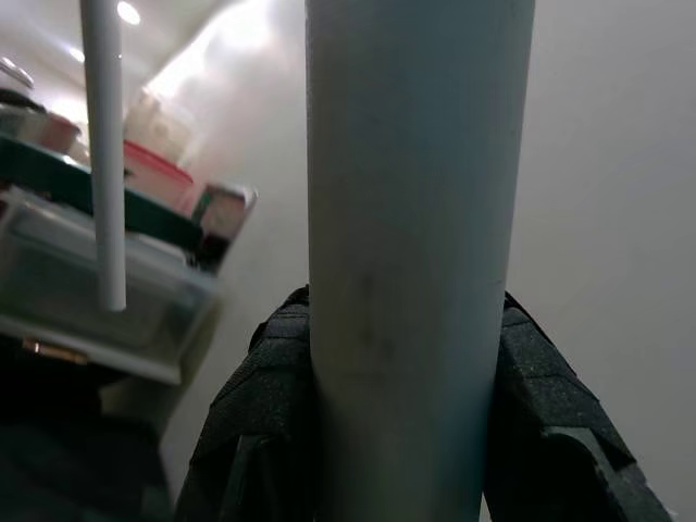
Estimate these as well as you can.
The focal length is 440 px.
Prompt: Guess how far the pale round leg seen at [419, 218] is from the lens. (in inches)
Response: It's 2.3 inches away.

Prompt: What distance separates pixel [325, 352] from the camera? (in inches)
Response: 2.6 inches from the camera.

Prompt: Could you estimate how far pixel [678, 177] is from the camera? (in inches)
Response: It's about 9.7 inches away.

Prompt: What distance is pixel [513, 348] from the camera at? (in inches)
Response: That's 2.7 inches.

